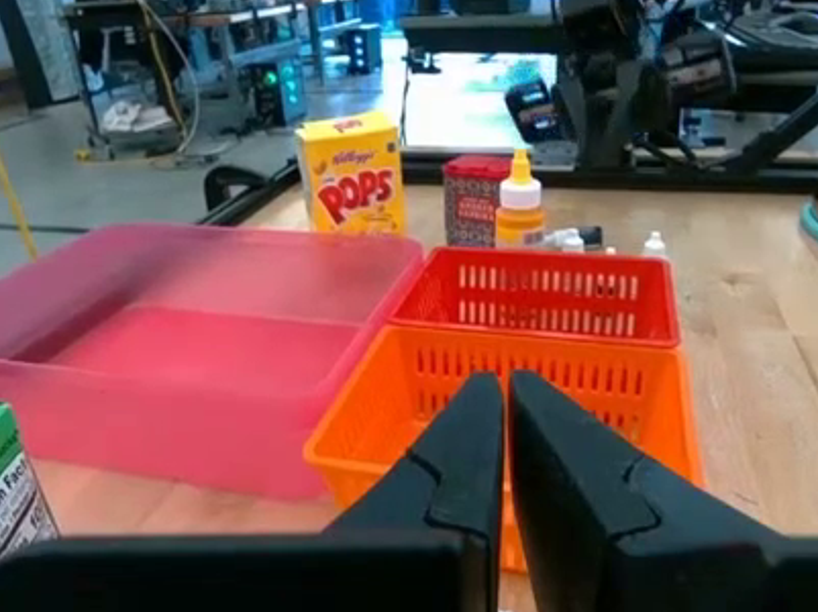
In camera coordinates, the orange basket at (625,380) has a depth of 32 cm.
Along where the gripper points, the separation between its tips and the pink tray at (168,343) is 32 cm.
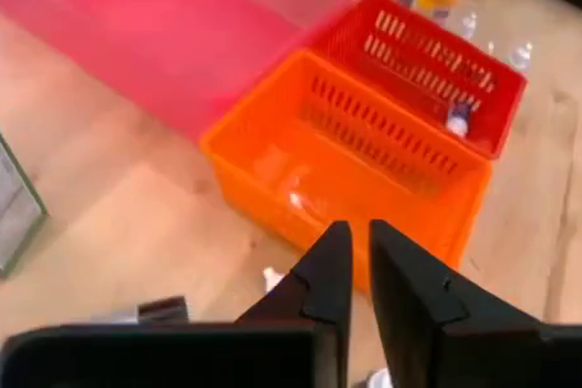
In camera coordinates, the orange basket at (324,156) has a depth of 30 cm.
Along where the gripper points, the separation between its tips and the pink tray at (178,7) is 29 cm.
